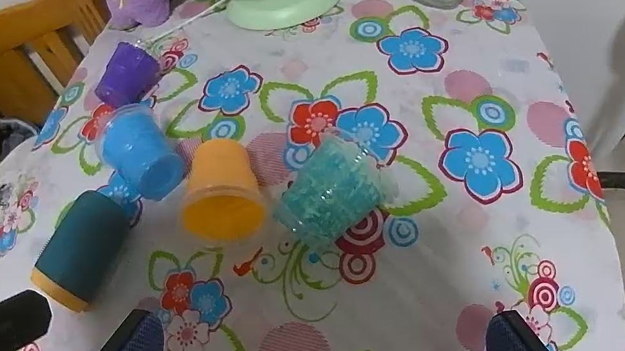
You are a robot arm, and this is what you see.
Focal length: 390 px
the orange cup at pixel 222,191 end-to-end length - 3.5 inches
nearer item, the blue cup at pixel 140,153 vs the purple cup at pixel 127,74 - the blue cup
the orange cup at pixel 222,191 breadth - 2.4 inches
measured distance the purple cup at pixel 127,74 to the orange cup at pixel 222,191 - 10.6 inches
